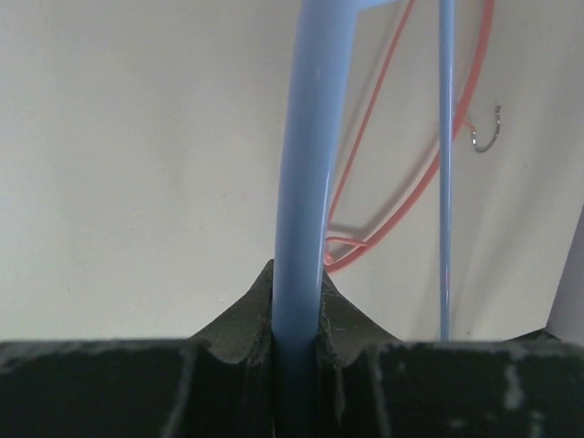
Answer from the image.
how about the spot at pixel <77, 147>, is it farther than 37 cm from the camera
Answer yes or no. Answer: No.
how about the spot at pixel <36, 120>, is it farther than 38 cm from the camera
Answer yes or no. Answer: No.
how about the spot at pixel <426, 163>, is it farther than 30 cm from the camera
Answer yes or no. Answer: Yes.
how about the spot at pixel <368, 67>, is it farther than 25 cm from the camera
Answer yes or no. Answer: Yes.
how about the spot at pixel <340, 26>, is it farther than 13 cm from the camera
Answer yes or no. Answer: No.
